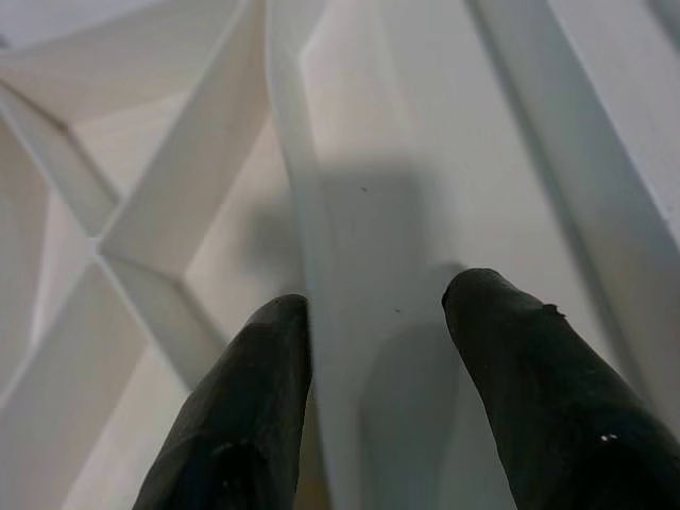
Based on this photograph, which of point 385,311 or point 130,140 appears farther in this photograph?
point 130,140

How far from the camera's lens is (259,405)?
2.52 inches

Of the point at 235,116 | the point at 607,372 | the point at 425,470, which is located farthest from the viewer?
the point at 235,116

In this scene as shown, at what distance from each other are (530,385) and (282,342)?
0.041 metres

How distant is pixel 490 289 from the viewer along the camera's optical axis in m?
0.087

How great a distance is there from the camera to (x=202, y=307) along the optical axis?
0.418ft

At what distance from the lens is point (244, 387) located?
0.065 m

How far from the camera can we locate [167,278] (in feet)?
0.411

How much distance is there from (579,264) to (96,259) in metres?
0.124

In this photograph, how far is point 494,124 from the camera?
0.425 feet

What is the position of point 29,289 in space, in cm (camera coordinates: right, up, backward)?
(-10.5, -1.1, -14.1)

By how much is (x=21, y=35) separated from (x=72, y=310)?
0.127 metres

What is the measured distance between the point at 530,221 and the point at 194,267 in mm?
99

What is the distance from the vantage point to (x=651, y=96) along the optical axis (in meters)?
0.107

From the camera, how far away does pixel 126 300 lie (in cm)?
10.7

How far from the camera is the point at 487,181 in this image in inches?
4.88

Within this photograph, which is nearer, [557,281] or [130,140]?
[557,281]

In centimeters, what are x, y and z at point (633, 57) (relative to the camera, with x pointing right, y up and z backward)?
(7.4, 5.1, -11.0)

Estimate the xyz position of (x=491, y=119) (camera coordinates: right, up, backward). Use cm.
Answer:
(4.4, 4.2, -13.0)

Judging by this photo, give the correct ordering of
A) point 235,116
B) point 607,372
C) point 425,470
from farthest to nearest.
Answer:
point 235,116 > point 425,470 > point 607,372

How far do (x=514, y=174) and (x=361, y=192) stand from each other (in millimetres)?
44

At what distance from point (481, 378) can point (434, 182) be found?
0.064 m

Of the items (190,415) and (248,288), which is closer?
(190,415)
